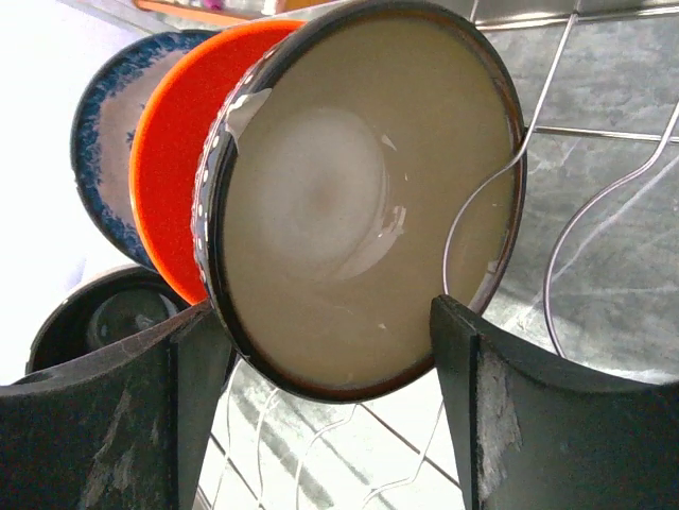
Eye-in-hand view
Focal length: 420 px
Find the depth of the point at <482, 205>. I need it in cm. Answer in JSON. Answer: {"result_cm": 16.3}
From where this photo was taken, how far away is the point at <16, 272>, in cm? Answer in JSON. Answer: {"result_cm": 73.6}
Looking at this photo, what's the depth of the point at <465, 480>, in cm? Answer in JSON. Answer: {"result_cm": 10.9}
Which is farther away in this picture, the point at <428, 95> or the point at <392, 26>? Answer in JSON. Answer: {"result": "point at <428, 95>"}
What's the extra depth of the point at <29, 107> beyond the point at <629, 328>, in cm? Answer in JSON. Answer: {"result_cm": 48.6}
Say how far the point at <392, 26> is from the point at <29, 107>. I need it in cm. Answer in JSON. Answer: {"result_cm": 73.9}
